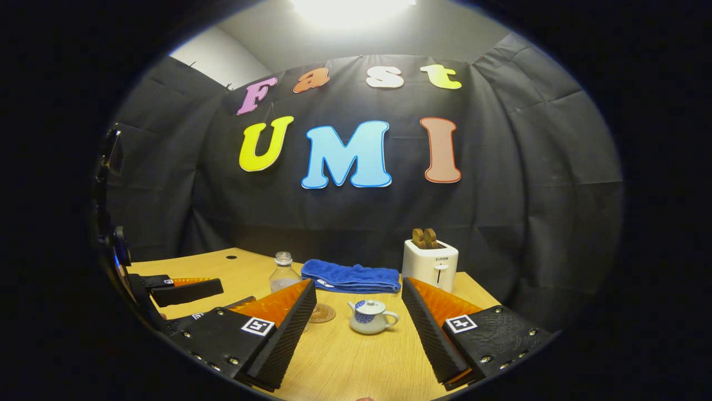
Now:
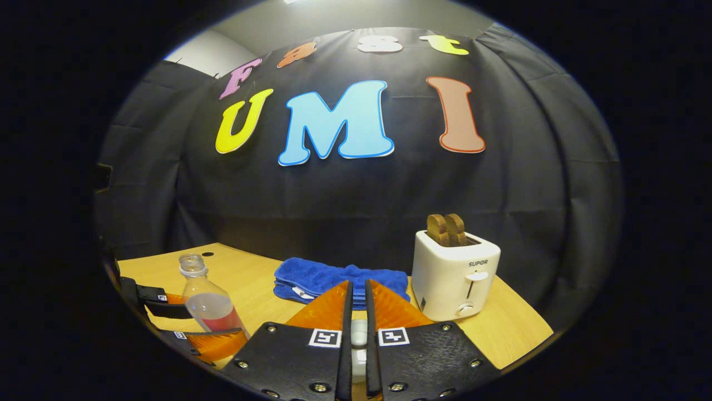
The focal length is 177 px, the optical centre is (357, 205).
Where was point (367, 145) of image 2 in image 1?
[372, 177]
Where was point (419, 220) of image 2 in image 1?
[407, 233]
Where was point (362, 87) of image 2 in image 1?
[370, 126]
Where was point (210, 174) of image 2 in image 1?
[233, 187]
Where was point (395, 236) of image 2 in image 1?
[389, 245]
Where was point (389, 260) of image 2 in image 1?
[386, 262]
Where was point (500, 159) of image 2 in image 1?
[473, 185]
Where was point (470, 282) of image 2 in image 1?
[438, 271]
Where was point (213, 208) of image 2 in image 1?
[235, 217]
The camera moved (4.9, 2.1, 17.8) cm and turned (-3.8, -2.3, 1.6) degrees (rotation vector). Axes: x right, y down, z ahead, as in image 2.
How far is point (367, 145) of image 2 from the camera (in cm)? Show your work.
Same point in image 1: (372, 177)
Lens distortion: too large to triangulate
Depth by eye ~ 44.7 cm
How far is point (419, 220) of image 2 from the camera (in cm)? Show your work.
Same point in image 1: (407, 233)
Lens distortion: small
Without the rotation = (407, 233) rotated by (3.8, 2.3, -1.6) degrees = (415, 220)
Disparity in x = 415 - 419 = -4 px, too small to triangulate
Depth by eye ~ 45.1 cm
